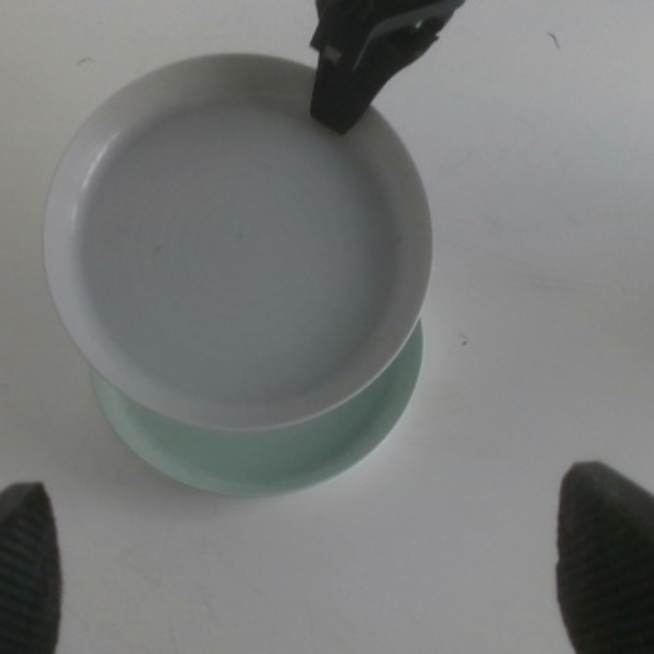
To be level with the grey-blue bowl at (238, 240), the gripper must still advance 28 cm.
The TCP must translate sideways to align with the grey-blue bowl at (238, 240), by 3 cm left.
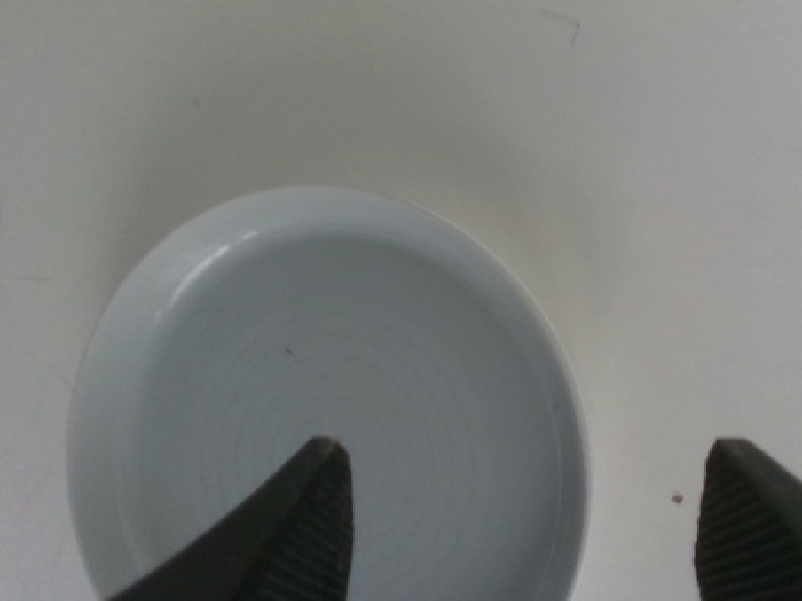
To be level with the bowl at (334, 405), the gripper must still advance 14 cm.
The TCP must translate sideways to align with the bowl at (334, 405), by 6 cm left.
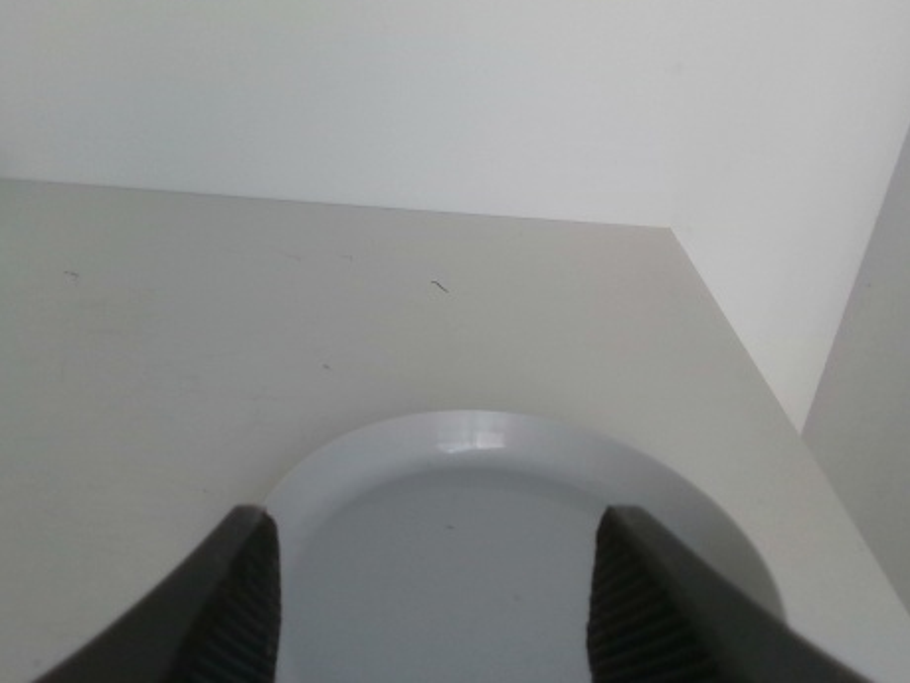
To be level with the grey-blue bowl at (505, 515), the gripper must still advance 21 cm.
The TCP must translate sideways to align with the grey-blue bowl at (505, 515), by 4 cm right.
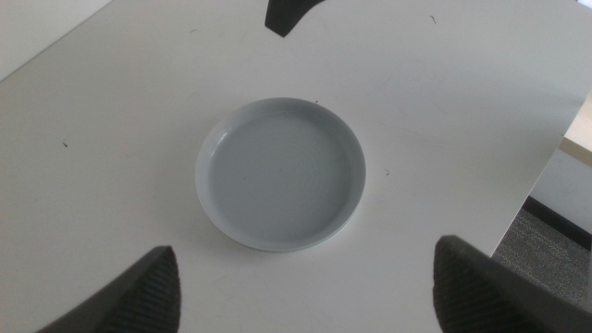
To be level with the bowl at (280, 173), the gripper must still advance 34 cm.
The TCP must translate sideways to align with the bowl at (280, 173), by 2 cm left.
